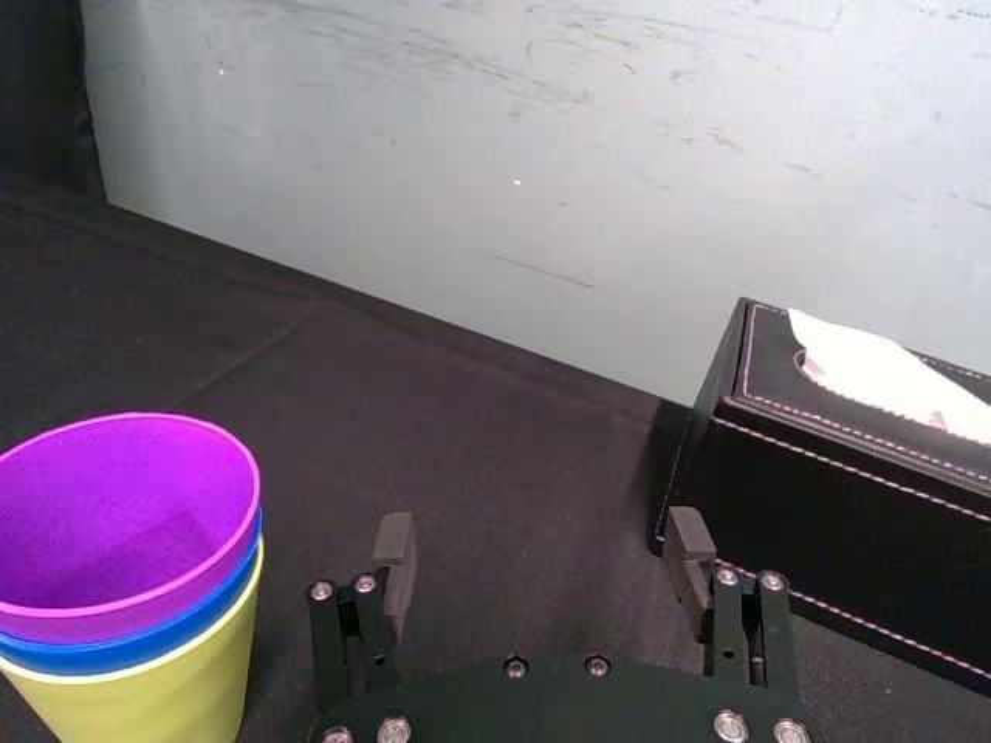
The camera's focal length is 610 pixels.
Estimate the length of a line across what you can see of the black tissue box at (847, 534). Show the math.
Real size ≈ 10.1 cm
Edges: (811, 617), (899, 417)
Apparent size = √((899 − 811)² + (617 − 417)²) = 219 px
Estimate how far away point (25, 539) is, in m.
0.155
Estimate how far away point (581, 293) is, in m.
0.692
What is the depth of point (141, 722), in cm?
14.5
